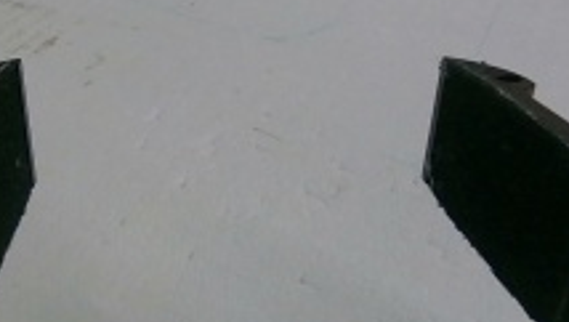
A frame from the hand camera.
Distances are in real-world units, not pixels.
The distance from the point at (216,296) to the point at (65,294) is 4.9 cm.
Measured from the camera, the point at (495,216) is 9.9 cm away.
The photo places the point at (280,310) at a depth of 18.6 cm.
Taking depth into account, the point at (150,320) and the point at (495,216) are 11.6 cm apart.
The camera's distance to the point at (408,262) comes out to 20.4 cm.
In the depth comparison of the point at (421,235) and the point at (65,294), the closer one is the point at (65,294).
